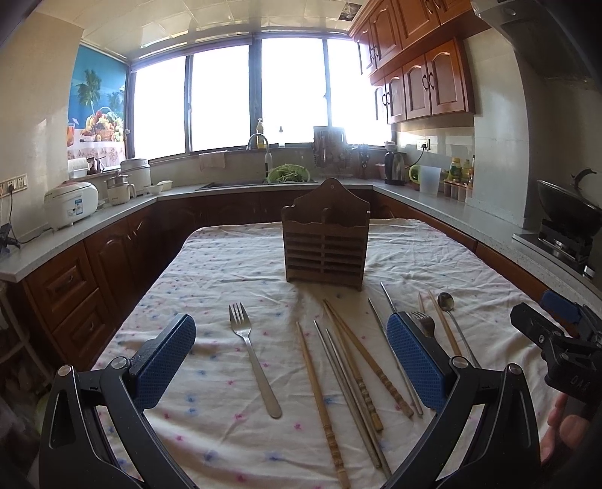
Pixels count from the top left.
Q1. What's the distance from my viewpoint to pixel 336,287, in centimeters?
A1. About 41.3cm from the camera.

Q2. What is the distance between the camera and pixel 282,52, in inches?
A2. 65.3in, roughly.

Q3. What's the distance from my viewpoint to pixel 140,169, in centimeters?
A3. 149.4cm.

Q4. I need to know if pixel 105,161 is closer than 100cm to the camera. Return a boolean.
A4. False

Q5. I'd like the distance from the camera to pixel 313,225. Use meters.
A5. Around 0.387m.

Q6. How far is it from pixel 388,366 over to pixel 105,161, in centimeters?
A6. Around 233.4cm, point to point.

